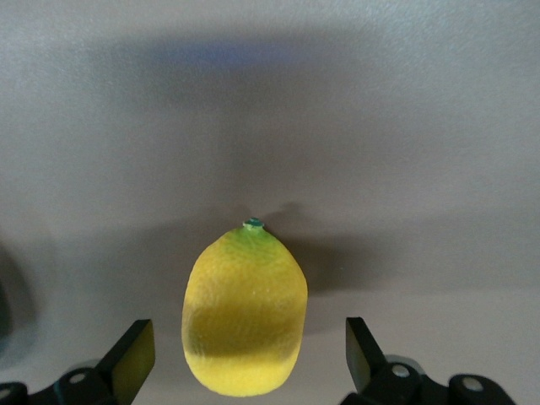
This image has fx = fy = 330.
Could you tell me the side and height adjustment to line the gripper up with the lemon at (x=245, y=316)? Tell me briefly.
Answer:
Approximately 0.001m left and 0.011m up.
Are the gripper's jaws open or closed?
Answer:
The gripper's jaws are open.
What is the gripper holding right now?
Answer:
Nothing
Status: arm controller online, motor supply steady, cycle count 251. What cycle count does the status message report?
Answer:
251 cycles
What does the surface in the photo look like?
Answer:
A plain, smooth grey surface
